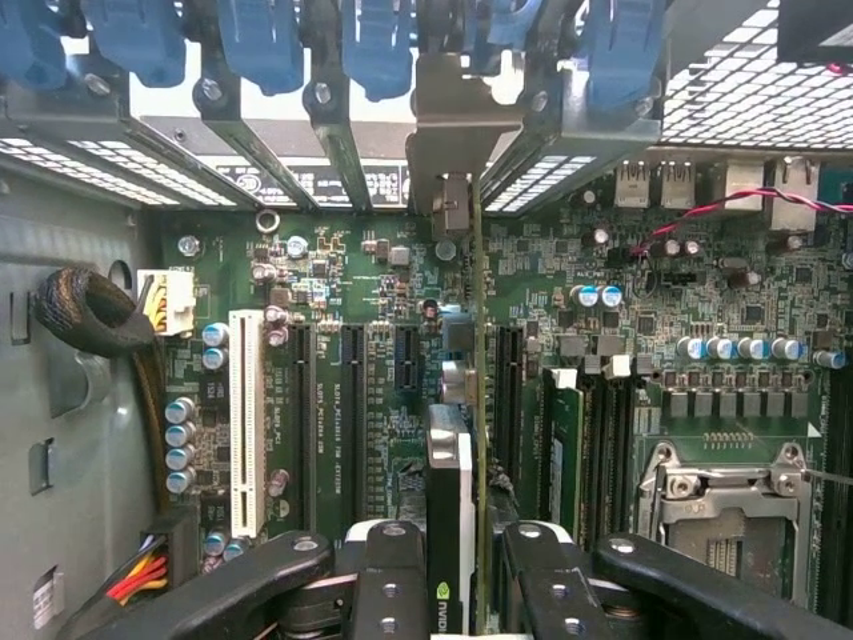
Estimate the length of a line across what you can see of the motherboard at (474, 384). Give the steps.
Actual span ≈ 27.3 cm
Endpoints: (169, 365), (827, 408)
Span in the image = √((827 − 169)² + (408 − 365)²) = 659 px
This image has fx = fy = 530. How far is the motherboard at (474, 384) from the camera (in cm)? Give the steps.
Depth = focal length × actual span / span in the image = 530 × 27.3 / 659 = 22.0 cm
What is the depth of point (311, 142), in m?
0.206
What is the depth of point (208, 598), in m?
0.077
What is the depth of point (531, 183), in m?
0.146
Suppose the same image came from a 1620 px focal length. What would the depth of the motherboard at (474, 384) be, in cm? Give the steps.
Depth = focal length × actual span / span in the image = 1620 × 27.3 / 659 = 67.1 cm
